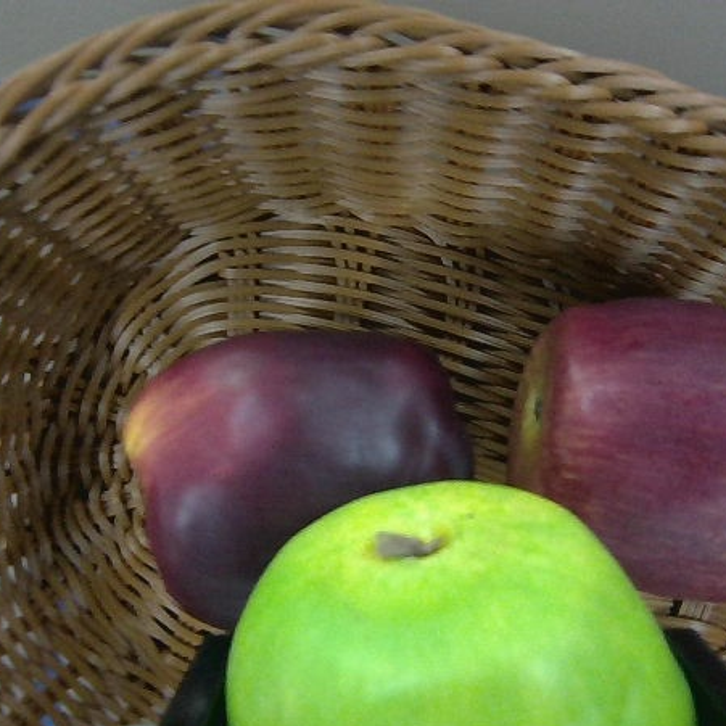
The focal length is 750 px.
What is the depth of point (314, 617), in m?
0.125
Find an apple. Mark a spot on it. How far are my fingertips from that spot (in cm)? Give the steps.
Where the fingertips would meet: at (446, 655), depth: about 16.0 cm
Apple: at (446, 627), depth: about 11.8 cm
Ahead = object depth - fingertip depth = 11.8 - 16.0 = -4.2 cm
Right of the fingertips: about -0.3 cm
Down from the fingertips: about -2.0 cm
Distance = sqrt(ahead^2 + right^2 + down^2) = sqrt((-4.2)^2 + (-0.3)^2 + (-2.0)^2) = 4.7 cm
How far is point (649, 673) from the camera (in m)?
0.122
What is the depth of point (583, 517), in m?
0.174
